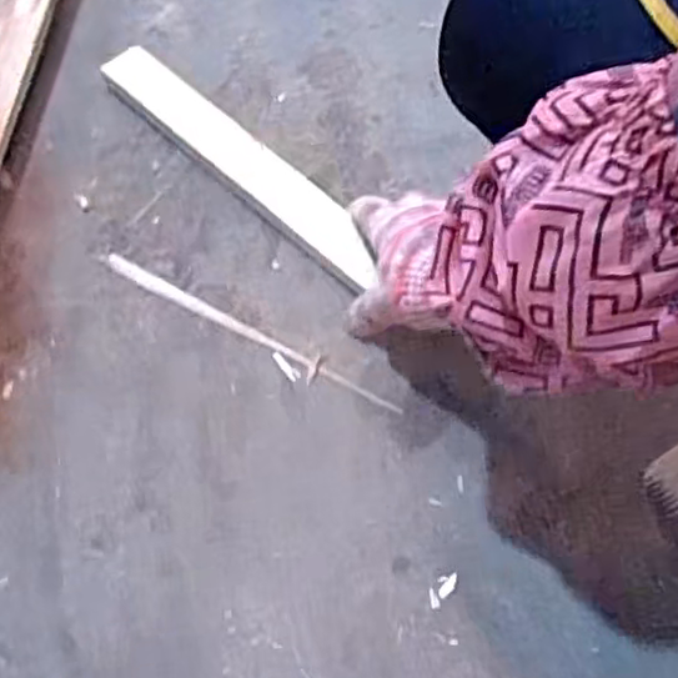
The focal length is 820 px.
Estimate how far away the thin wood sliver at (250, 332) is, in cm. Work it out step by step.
Edge pixels: (107, 255), (394, 414)
True size ≈ 22.9 cm
Apparent size = √((394 − 107)² + (414 − 255)²) = 328 px
Distance from the camera = focal length × true size / apparent size = 820 × 22.9 / 328 = 57.2 cm
